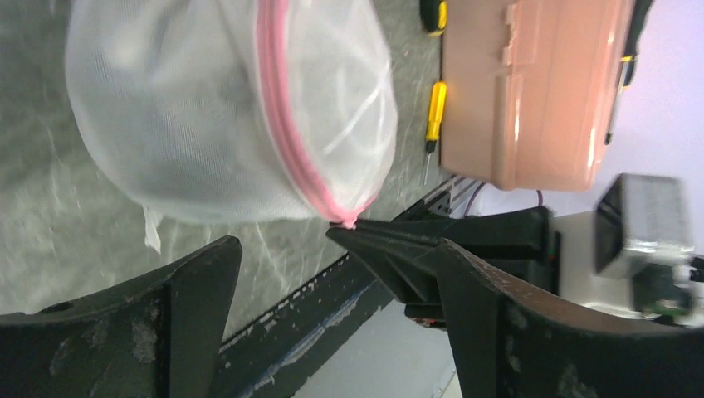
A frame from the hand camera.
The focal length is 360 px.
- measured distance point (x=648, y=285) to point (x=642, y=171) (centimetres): 56.9
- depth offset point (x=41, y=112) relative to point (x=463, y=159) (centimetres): -35.6
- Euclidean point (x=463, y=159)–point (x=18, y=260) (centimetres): 49.9
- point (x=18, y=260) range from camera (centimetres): 18.5
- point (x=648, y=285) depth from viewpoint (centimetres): 15.6
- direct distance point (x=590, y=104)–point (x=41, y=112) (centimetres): 51.4
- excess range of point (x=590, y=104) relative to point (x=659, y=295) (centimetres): 27.2
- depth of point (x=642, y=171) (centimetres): 59.1
